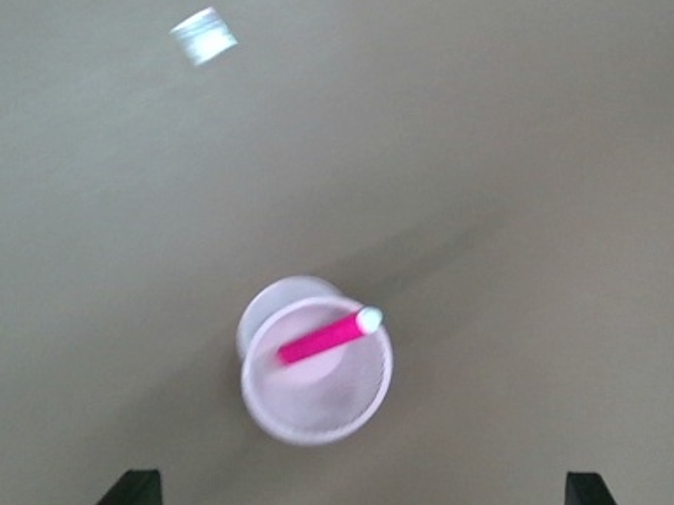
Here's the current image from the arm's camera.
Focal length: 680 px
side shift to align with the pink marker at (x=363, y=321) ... Left by 18 mm
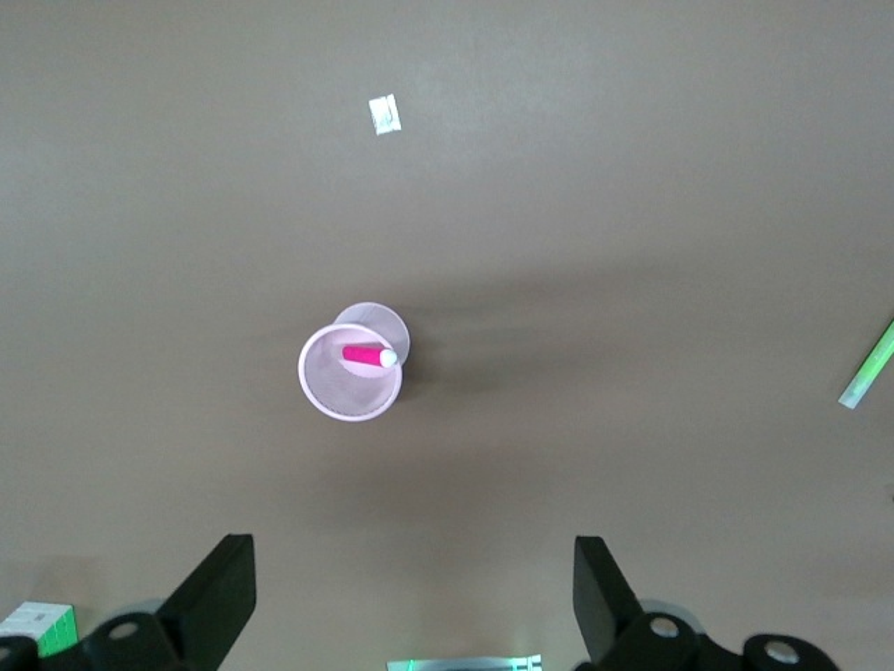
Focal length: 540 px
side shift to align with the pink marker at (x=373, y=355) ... Left by 59 mm
